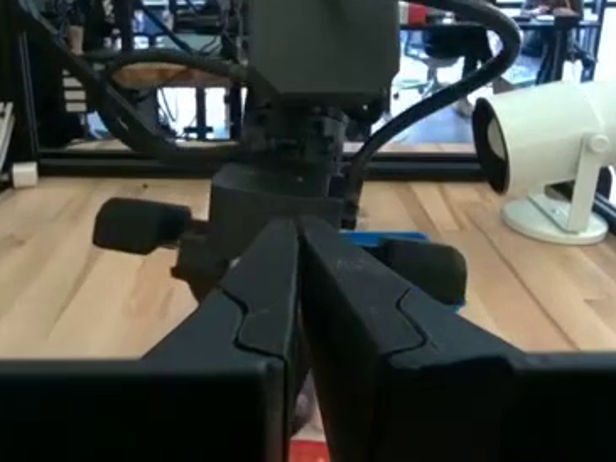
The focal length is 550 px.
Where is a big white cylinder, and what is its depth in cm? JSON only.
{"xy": [535, 122], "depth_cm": 54.4}
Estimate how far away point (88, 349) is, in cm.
41.3
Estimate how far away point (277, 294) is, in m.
0.07
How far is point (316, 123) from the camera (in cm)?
25.8
